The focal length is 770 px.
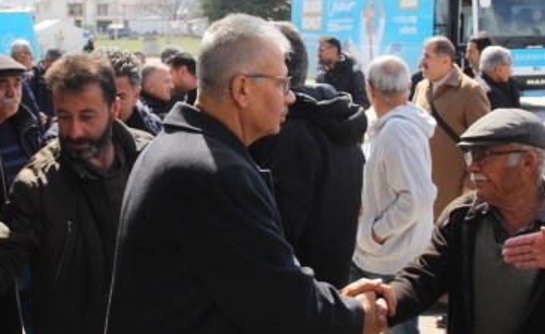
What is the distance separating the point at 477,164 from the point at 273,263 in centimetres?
104

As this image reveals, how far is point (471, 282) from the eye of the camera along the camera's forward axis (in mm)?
2895

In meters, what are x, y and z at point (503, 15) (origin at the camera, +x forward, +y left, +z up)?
(17.43, -5.24, 3.43)

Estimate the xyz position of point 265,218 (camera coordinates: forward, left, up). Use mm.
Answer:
(2193, 21, -146)

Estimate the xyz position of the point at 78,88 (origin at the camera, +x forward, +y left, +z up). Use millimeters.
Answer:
(3279, 817, 330)

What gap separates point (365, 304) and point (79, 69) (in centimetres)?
158

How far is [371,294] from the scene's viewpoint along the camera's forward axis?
2799mm

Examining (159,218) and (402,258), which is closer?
(159,218)

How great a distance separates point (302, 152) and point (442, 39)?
3.62m

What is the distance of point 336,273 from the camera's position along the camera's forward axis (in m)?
3.52

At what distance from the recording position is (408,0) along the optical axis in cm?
1851

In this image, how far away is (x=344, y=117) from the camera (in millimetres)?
3484

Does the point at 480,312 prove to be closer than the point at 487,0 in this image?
Yes

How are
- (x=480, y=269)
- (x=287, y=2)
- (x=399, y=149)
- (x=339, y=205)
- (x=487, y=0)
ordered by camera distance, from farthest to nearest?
(x=287, y=2) > (x=487, y=0) > (x=399, y=149) > (x=339, y=205) > (x=480, y=269)

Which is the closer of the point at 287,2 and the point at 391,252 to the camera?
the point at 391,252

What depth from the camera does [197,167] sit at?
7.08 feet

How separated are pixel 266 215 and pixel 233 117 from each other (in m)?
0.35

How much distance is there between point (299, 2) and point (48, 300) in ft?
75.7

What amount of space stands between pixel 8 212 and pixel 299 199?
1.19 metres

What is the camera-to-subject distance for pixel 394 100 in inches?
178

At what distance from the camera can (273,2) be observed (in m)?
44.6

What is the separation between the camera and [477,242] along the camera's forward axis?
2.90 meters

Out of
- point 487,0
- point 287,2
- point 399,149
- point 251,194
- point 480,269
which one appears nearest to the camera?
point 251,194
